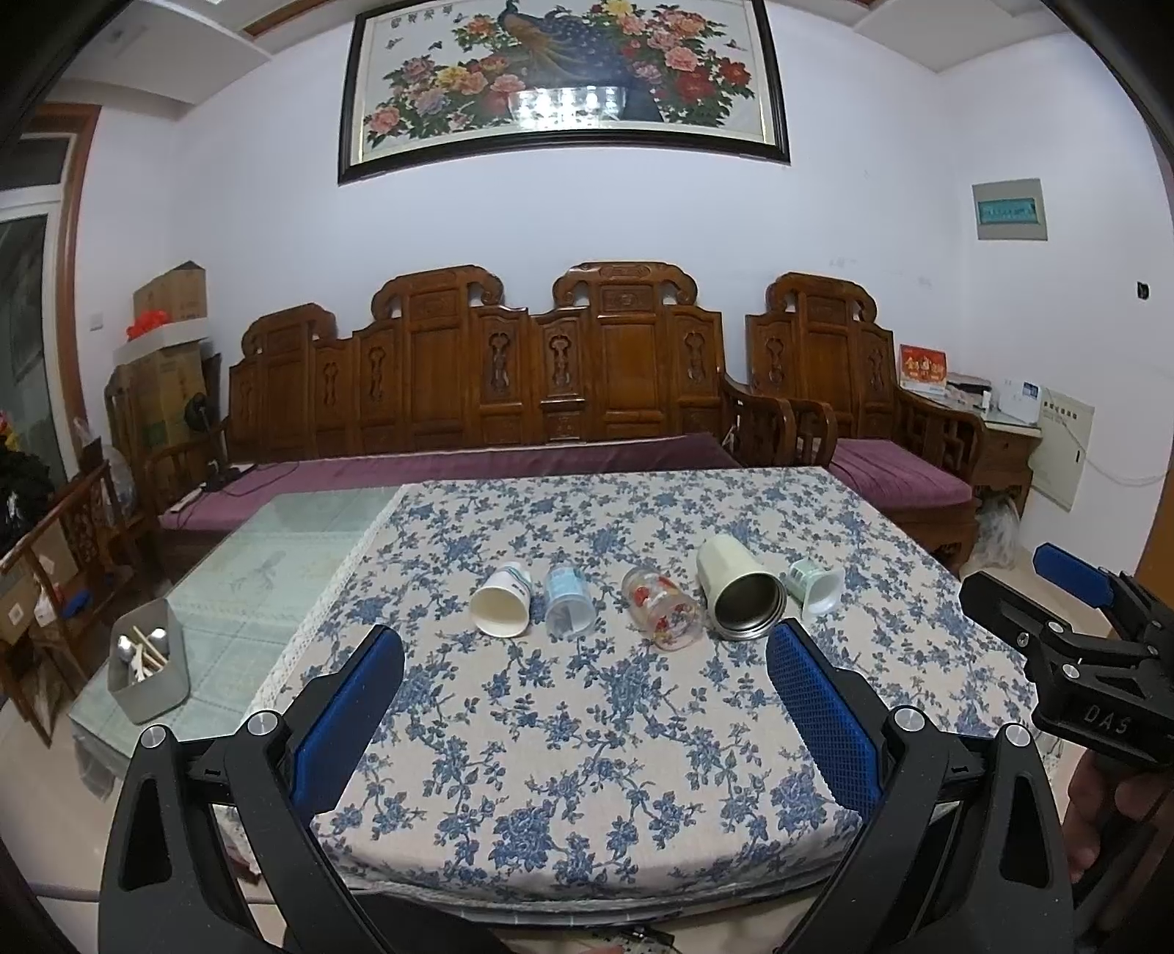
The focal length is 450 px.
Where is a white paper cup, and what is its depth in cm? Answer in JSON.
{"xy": [499, 607], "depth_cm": 50.5}
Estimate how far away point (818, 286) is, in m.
1.464
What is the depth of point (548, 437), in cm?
159.4
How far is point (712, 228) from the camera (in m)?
1.431
